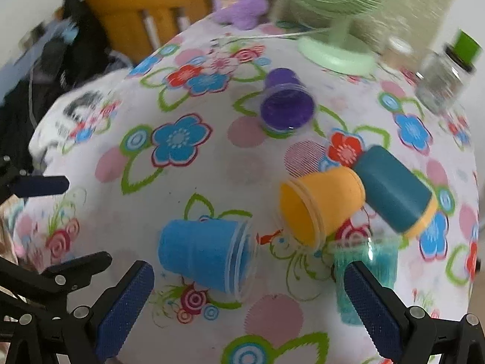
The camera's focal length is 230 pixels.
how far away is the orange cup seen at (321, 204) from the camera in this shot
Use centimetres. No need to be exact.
18 cm

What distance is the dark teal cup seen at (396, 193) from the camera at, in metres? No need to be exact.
0.21 m

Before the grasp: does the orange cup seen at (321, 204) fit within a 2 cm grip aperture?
no

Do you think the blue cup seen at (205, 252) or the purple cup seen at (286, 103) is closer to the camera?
the blue cup

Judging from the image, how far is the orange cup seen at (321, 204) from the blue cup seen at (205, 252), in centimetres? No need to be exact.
10 cm

